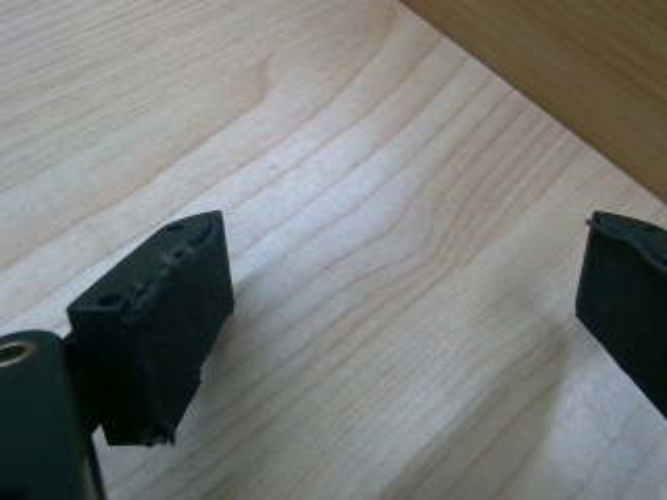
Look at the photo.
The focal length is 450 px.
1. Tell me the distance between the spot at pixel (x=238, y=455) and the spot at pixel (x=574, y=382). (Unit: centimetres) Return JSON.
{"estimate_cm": 7.3}
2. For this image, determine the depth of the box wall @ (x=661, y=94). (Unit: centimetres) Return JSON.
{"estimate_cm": 10.0}
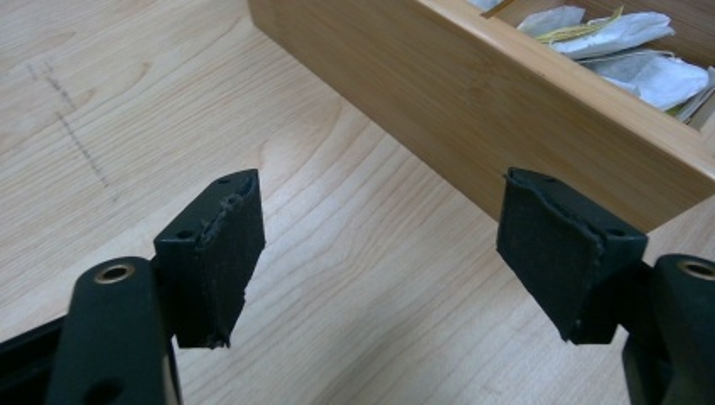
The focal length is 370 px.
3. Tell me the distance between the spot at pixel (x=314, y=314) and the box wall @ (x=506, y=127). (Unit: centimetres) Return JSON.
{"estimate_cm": 10.0}
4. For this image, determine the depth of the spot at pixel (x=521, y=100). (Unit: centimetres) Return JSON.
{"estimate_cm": 11.7}
